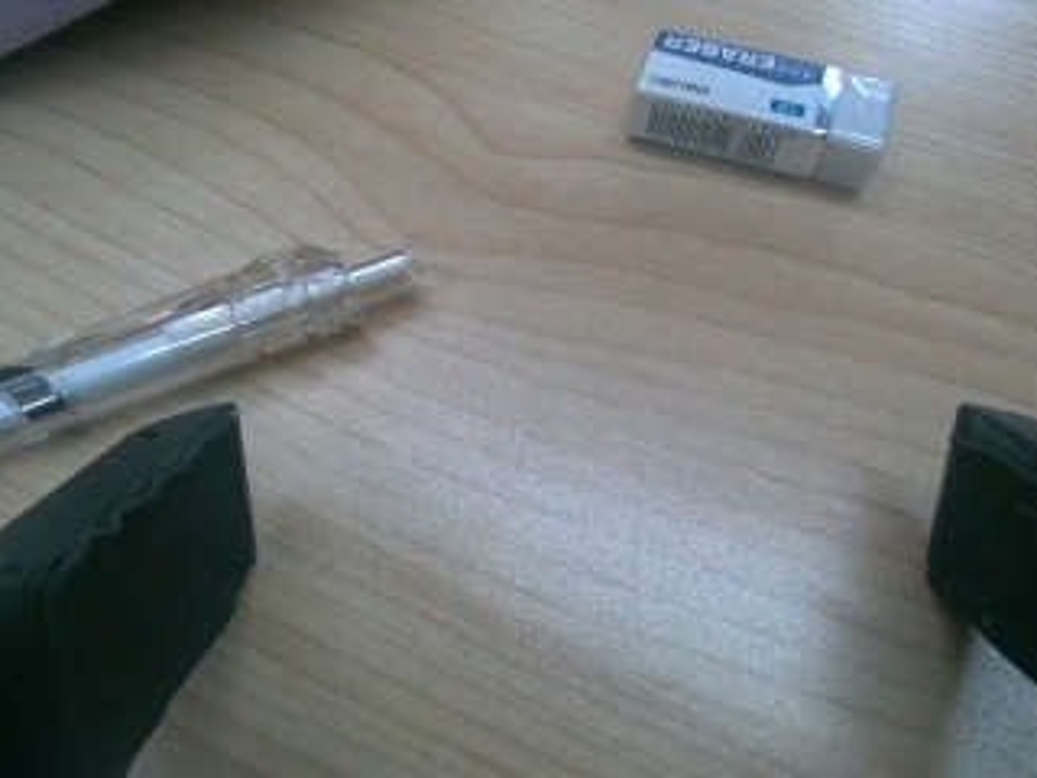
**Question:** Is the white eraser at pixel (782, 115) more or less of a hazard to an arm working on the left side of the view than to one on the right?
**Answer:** less

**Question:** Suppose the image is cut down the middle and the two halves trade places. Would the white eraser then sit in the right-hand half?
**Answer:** no

